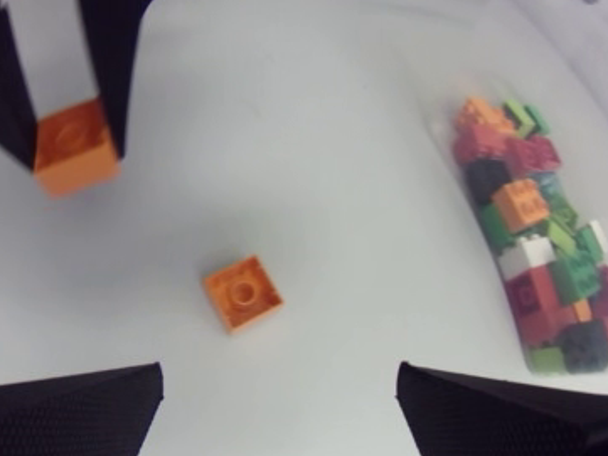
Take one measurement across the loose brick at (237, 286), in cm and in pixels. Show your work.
Real size ≈ 3.2 cm
Edge pixels: (227, 266), (255, 318)
Size in the image = √((255 − 227)² + (318 − 266)²) = 59 px
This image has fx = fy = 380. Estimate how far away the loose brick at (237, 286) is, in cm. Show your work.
Distance from the camera = focal length × real size / size in the image = 380 × 3.2 / 59 = 20.6 cm
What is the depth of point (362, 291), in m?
0.233
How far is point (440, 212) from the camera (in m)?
0.265
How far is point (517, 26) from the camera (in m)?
0.442
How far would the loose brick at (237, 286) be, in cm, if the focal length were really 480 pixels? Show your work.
Distance from the camera = focal length × real size / size in the image = 480 × 3.2 / 59 = 26.0 cm
